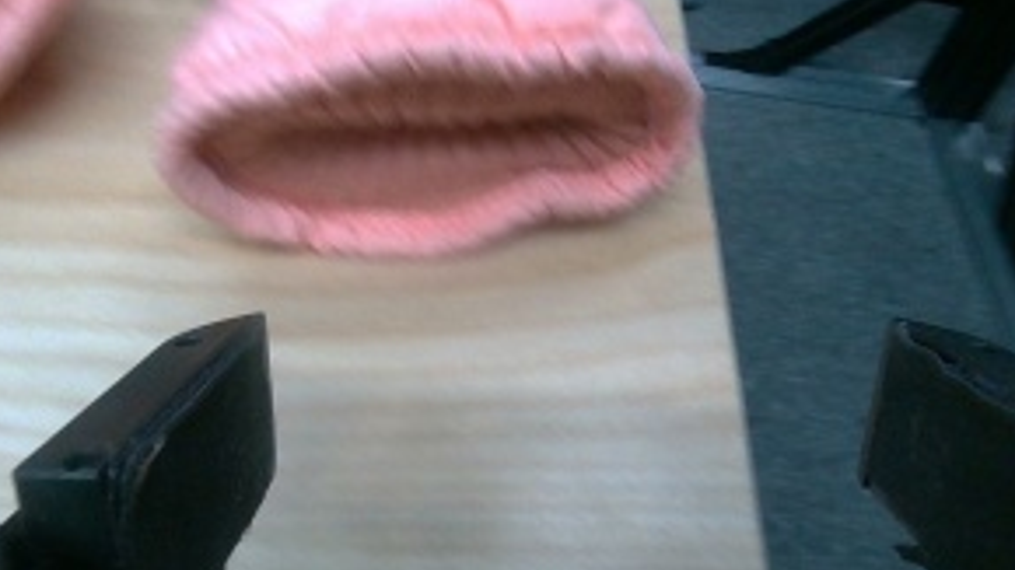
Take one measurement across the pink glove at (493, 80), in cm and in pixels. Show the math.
Actual span ~ 8.9 cm
Edge pixels: (176, 80), (694, 80)
Span in the image = 694 - 176 = 518 px
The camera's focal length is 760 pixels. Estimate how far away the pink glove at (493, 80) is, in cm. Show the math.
Distance from the camera = focal length * actual span / span in the image = 760 * 8.9 / 518 = 13.1 cm
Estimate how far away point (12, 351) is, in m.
0.138
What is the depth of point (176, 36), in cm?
19.3
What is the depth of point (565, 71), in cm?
12.5
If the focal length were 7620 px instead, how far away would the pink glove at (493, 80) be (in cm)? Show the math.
Distance from the camera = focal length * actual span / span in the image = 7620 * 8.9 / 518 = 130.9 cm
